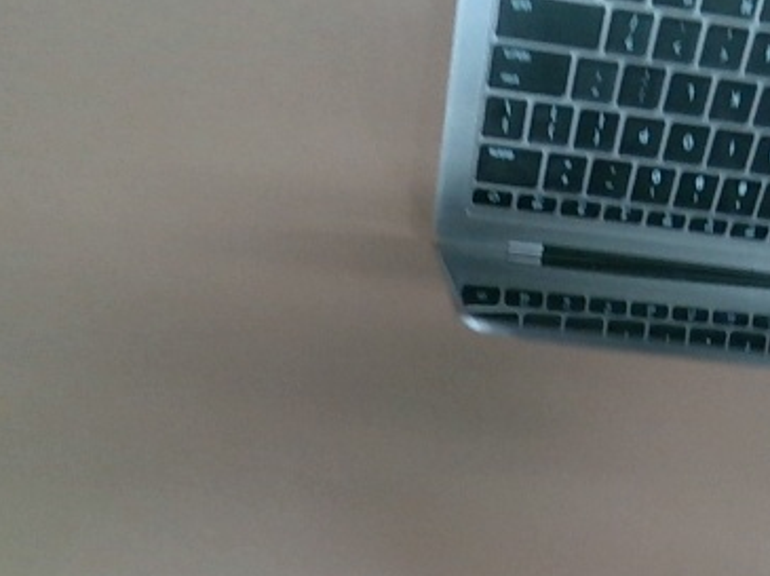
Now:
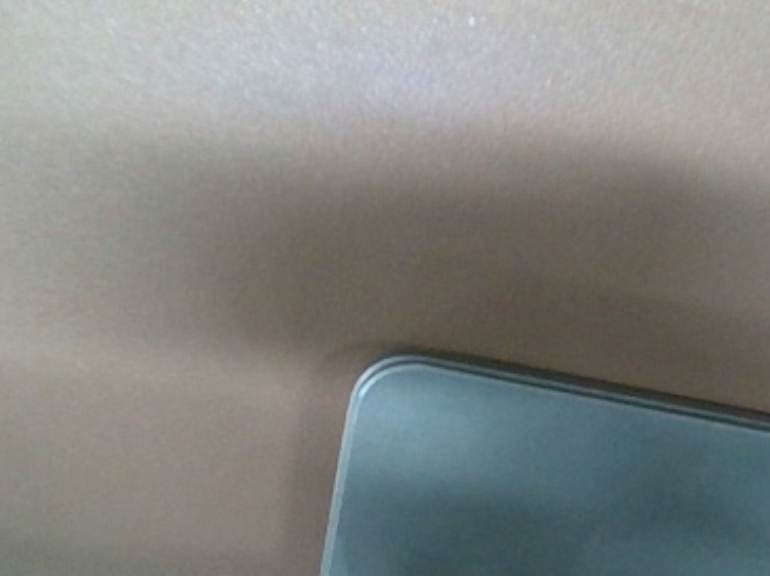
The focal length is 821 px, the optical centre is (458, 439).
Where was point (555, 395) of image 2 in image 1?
out of view
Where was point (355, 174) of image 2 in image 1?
out of view
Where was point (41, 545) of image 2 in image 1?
out of view
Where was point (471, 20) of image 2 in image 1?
out of view
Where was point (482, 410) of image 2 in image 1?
out of view
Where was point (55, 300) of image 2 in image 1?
out of view
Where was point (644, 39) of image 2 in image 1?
out of view
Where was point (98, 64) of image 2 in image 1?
out of view
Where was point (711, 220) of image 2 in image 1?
out of view
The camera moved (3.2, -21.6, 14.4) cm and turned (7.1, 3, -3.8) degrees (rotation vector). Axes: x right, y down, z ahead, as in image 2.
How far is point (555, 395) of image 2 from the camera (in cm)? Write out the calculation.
Same point in image 1: out of view, so can't triangulate
Estimated depth ≈ 13.9 cm
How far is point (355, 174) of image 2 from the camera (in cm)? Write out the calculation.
Same point in image 1: out of view, so can't triangulate
Estimated depth ≈ 12.8 cm
